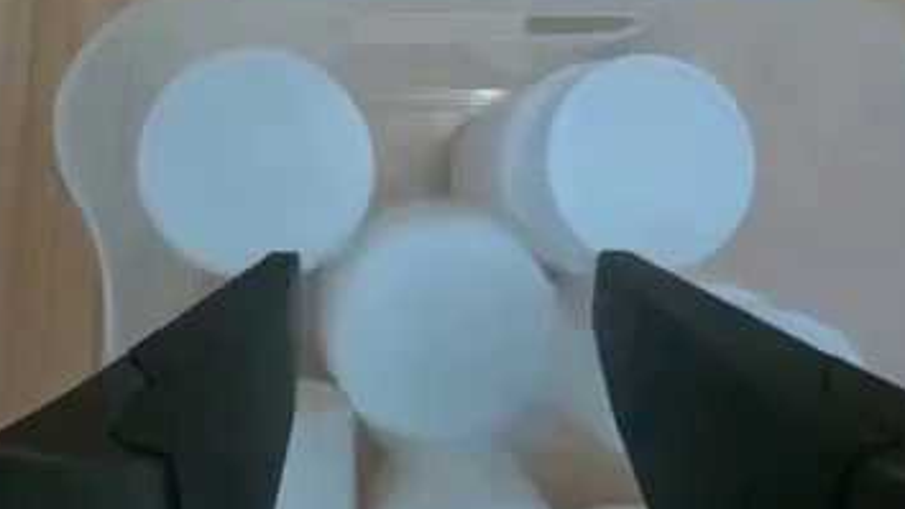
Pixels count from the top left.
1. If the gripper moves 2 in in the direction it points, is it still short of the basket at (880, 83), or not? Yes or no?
yes
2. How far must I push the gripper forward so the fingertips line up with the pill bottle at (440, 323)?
0.6 in
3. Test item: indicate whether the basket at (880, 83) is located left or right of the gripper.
right
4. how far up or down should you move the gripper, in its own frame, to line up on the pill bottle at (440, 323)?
down 0.6 in
